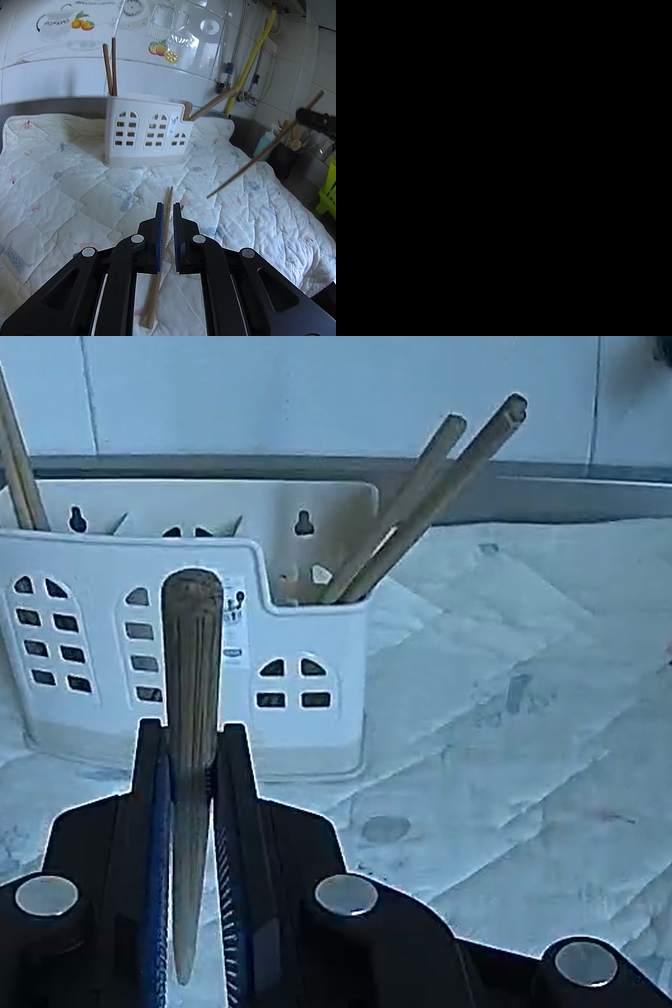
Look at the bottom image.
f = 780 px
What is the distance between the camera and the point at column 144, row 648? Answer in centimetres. 36.8 cm
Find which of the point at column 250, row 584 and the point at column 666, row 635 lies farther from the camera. the point at column 666, row 635
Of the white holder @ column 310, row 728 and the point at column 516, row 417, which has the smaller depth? the point at column 516, row 417
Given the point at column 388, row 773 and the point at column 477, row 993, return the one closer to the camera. the point at column 477, row 993
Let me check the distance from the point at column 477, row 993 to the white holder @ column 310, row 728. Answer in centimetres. 31.7 cm
